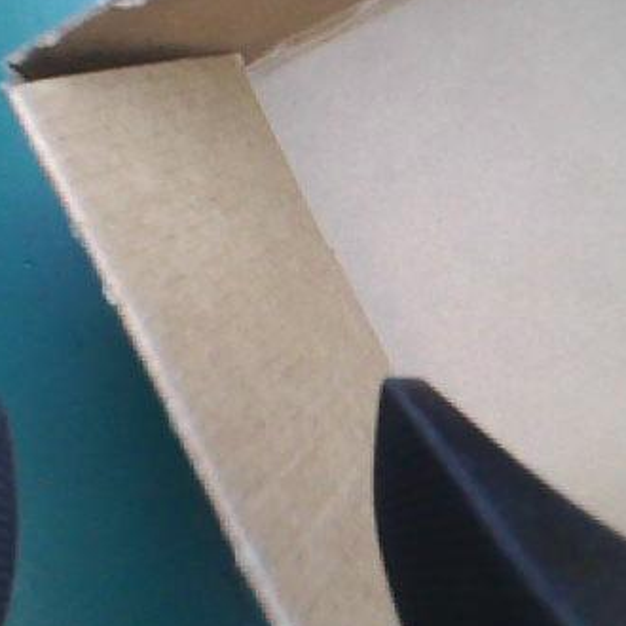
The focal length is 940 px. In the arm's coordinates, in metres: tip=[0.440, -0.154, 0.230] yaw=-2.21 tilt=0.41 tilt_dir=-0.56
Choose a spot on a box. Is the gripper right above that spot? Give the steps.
Box: pixel (444, 114)
Where the gripper would land: (206, 339)
Gap right in the image: about 0.072 m
Gap up in the image: about 0.066 m
Image right, in the arm's axes = (cos(yaw), sin(yaw)) = (cos(-2.21), sin(-2.21)) = (-0.597, -0.803)
Image up, in the arm's axes = (-sin(yaw), cos(yaw)) = (0.803, -0.597)
Move = gap right * image right + gap up * image up = 0.072 * (-0.597, -0.803) + 0.066 * (0.803, -0.597) = (0.010, -0.097) m
Target = tip + move = (0.440, -0.154) + (0.010, -0.097) = (0.450, -0.251) m
Distance to move = sqrt(0.010^2 + (-0.097)^2) = 0.098 m
Lined up (within 0.02 m)? 0.098 >= 0.02, so no
